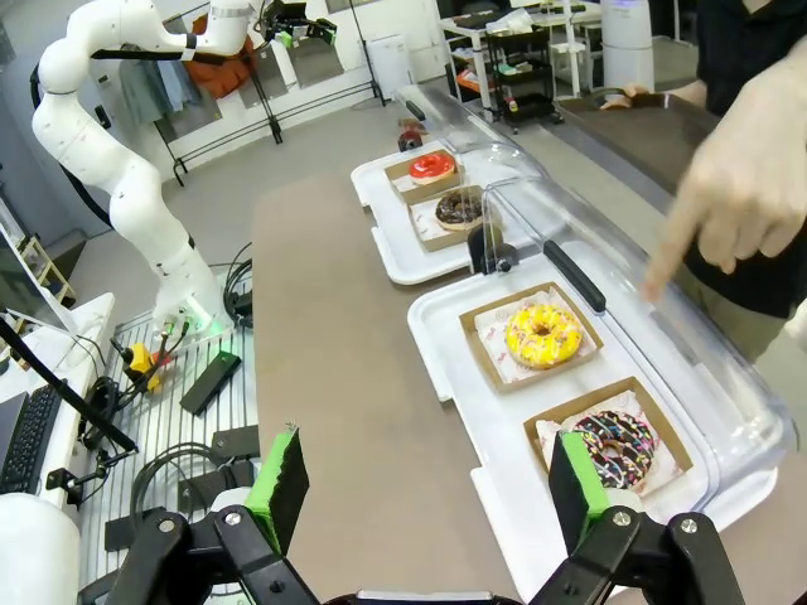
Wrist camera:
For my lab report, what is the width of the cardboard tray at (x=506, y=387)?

~15.0 cm

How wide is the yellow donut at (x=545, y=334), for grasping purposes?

~9.4 cm

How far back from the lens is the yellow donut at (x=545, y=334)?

~56.9 cm

